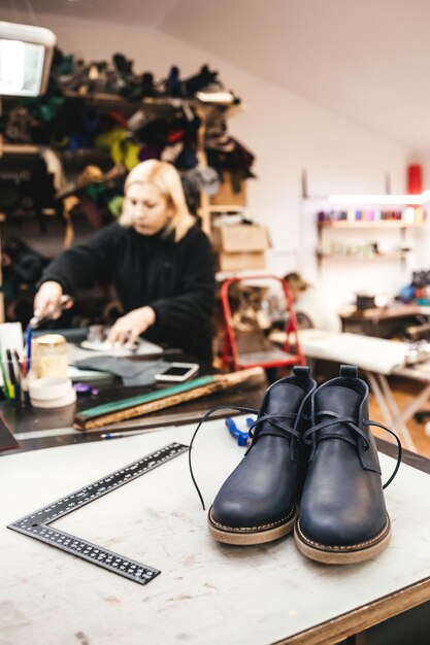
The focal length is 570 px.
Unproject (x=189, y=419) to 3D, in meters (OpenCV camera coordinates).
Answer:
(-0.05, 0.21, 1.21)

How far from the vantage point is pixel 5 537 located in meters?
0.74

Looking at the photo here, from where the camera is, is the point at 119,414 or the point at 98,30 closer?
the point at 119,414

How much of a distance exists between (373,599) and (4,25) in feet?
4.91

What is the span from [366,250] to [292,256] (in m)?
0.69

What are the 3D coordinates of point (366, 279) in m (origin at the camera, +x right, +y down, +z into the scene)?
(1.32, -0.37, 4.96)

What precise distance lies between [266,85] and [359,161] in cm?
139

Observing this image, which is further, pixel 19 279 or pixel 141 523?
pixel 19 279

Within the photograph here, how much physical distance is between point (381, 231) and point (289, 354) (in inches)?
58.6

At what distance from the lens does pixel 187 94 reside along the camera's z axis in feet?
12.9

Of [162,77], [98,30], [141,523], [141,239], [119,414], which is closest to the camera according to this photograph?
[141,523]

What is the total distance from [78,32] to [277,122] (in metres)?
2.73

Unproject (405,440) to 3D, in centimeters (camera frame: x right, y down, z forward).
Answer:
(91, 56, 271)

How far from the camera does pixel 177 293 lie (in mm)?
2328

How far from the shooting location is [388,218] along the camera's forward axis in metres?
3.67

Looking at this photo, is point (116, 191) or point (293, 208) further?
point (293, 208)

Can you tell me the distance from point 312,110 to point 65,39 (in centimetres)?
114

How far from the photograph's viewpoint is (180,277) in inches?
91.2

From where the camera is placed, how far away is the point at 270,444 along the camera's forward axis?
811 mm

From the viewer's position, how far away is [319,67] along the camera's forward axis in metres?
1.86

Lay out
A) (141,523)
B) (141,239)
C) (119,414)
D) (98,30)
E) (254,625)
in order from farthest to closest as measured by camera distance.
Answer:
1. (98,30)
2. (141,239)
3. (119,414)
4. (141,523)
5. (254,625)

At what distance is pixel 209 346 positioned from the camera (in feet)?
8.32

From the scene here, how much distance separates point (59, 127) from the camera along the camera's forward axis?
3580 millimetres
